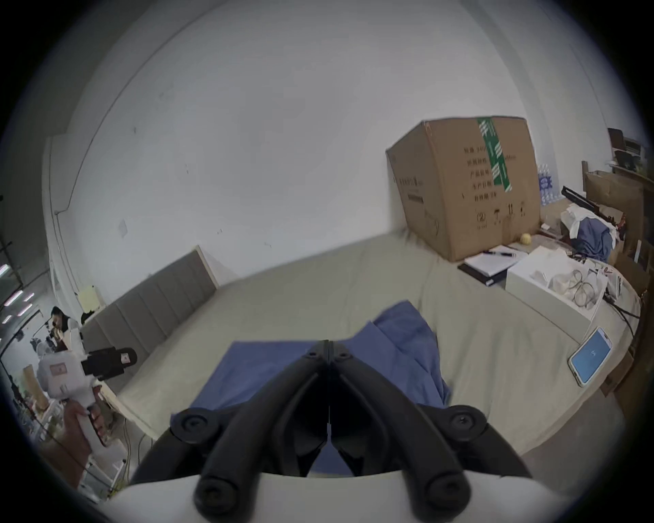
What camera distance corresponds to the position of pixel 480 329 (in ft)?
1.082

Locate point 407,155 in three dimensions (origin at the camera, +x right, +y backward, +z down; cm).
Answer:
(35.5, -72.0, -46.8)

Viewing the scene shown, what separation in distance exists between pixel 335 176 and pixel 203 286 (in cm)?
123.7

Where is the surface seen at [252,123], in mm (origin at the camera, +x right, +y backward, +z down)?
(-493, -1009, -913)

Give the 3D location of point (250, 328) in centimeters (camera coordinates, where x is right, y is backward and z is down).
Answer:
(-29.4, -68.1, 25.7)

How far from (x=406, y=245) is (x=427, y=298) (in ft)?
1.505

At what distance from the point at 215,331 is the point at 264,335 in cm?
32.3

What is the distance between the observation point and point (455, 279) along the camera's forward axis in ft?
1.726

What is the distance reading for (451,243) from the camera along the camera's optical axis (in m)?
0.599

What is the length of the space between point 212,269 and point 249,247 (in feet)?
1.416

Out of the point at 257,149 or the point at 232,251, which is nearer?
the point at 257,149

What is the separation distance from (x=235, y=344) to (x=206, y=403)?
257 millimetres

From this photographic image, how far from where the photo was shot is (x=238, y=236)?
1312mm

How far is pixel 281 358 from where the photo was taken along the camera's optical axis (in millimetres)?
476

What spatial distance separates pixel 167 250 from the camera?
4.596 feet

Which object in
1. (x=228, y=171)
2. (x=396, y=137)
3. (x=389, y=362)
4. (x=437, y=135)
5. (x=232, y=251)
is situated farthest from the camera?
(x=232, y=251)

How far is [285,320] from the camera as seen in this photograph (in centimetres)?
66.3

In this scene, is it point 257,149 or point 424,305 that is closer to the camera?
point 424,305

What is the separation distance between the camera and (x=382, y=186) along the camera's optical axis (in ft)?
3.683

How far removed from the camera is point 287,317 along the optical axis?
0.672 metres

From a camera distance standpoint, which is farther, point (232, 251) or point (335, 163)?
point (232, 251)

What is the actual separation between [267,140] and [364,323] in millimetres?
1194

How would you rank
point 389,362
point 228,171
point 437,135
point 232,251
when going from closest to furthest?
point 389,362 < point 437,135 < point 228,171 < point 232,251
